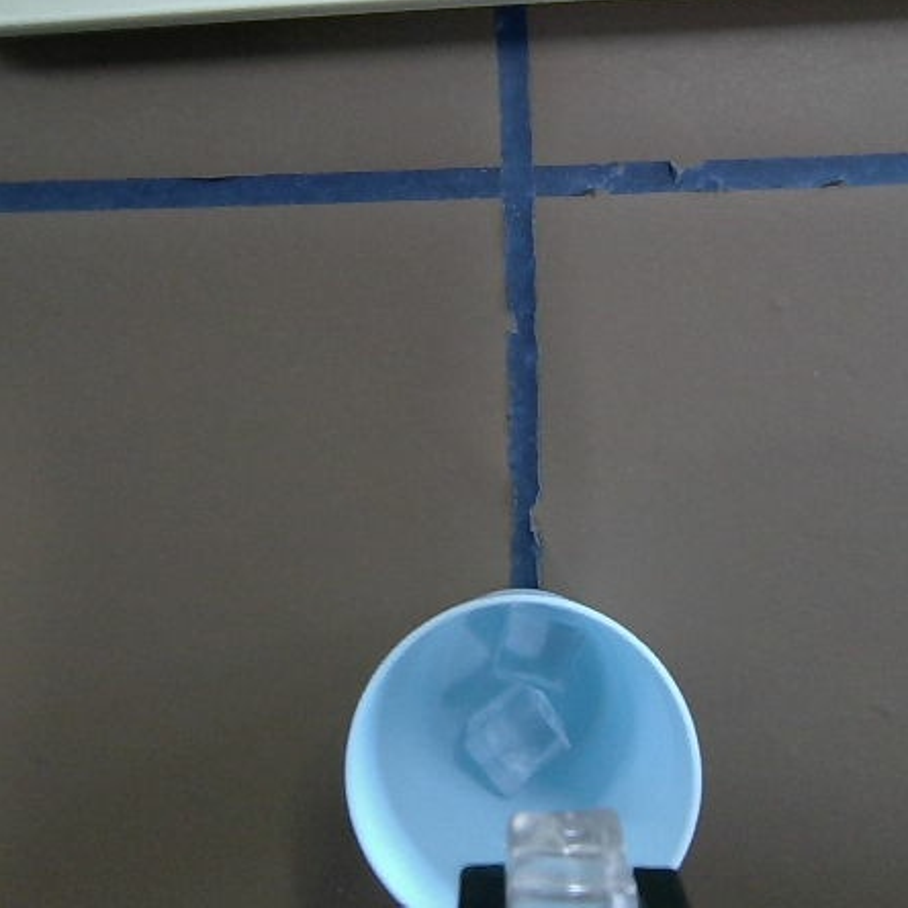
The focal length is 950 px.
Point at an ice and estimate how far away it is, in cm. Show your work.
Location: (516, 735)
Edges: (479, 765), (553, 706)
Apparent size = sqrt((553 - 479)^2 + (765 - 706)^2) = 95 px
Real size: about 2.7 cm
Distance from the camera = focal length * real size / apparent size = 950 * 2.7 / 95 = 27.0 cm
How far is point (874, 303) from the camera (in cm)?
28.9
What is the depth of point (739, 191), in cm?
29.1
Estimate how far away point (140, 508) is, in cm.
29.3
